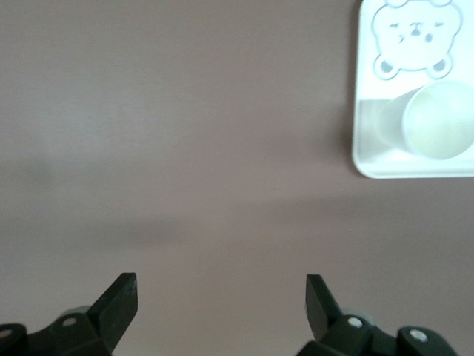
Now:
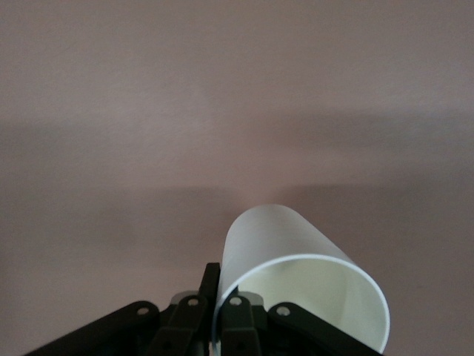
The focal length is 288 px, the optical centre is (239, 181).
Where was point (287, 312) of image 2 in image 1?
on the gripper
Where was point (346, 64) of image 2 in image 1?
[191, 17]
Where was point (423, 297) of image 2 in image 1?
[278, 197]
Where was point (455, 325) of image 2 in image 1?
[306, 218]
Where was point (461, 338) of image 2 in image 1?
[312, 228]
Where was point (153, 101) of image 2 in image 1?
[51, 55]
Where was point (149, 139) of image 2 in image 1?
[52, 85]
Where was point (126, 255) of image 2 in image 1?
[44, 182]
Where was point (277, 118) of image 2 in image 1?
[146, 62]
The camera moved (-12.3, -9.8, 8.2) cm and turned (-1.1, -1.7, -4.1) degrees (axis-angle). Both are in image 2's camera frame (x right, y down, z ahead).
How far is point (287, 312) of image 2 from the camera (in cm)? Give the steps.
Same point in image 1: it moves with the camera, so can't triangulate
Depth by eye ~ 10.8 cm
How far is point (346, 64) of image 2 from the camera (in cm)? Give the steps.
Same point in image 1: (191, 17)
Lens distortion: small
Corrected for the turn = (191, 17) rotated by (1.1, 1.7, 4.1) degrees = (211, 8)
Shift in x = 211 - 346 = -135 px
Pixels from centre = 211 - 239 = -28 px
Depth = (focal length * move right - pixels from centre * move ahead) / shift = (288 * (-12.3) - (-28) * 8.2) / (-135) = (-3542.4 - (-229.6)) / (-135) = -3312.8 / (-135) = 24.5 cm
